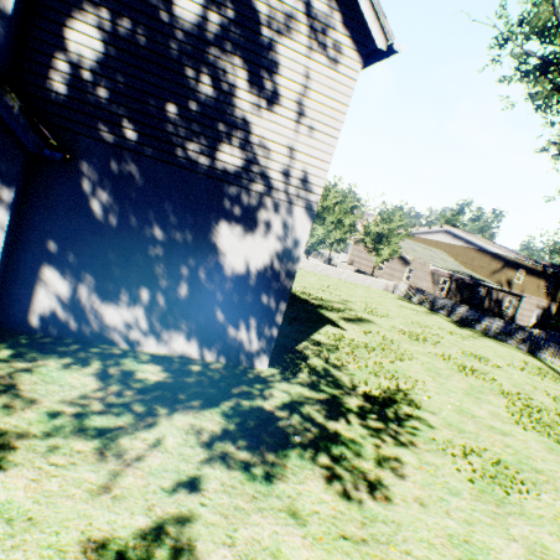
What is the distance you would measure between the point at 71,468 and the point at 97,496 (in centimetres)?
47

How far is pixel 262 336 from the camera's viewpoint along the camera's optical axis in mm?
8415

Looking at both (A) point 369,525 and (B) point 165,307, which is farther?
(B) point 165,307

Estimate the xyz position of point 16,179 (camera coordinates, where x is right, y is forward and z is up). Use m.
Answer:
(-3.92, 5.73, 1.51)

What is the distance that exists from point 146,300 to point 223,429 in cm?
292

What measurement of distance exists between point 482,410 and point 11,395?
1042 centimetres

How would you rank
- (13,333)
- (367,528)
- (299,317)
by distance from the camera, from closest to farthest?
1. (367,528)
2. (13,333)
3. (299,317)

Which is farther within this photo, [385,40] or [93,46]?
[385,40]

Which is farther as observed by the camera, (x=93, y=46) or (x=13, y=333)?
(x=13, y=333)

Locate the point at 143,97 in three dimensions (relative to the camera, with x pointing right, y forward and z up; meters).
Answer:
(-2.34, 6.56, 3.11)

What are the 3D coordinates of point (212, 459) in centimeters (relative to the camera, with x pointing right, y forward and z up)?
(-87, 509, -226)

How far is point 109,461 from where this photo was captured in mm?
4458

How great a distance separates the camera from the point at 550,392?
15.4 meters

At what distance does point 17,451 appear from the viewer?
417 cm

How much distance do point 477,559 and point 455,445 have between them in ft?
10.4

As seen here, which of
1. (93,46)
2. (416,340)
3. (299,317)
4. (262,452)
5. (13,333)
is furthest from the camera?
(416,340)

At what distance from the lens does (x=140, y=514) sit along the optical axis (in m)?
3.90

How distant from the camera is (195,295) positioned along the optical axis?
771 centimetres

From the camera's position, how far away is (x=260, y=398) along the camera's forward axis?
7.19 meters

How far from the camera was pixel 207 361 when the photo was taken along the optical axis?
8062mm

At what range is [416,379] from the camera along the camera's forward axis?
37.0ft

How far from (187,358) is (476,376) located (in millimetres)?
10575

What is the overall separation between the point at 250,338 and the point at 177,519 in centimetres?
451
